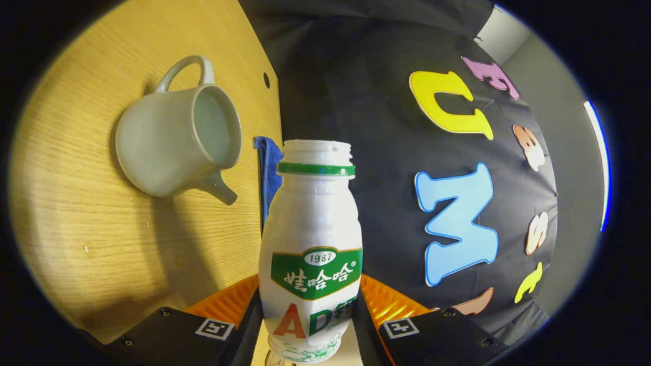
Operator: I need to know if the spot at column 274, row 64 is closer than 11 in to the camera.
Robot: No
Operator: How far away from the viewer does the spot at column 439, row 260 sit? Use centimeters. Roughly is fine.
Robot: ~45 cm
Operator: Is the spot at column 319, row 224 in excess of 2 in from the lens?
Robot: Yes
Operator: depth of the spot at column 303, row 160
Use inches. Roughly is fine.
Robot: ~3 in
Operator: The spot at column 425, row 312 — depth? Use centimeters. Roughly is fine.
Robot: ~7 cm
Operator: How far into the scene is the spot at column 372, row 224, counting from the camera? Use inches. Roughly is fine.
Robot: ~19 in
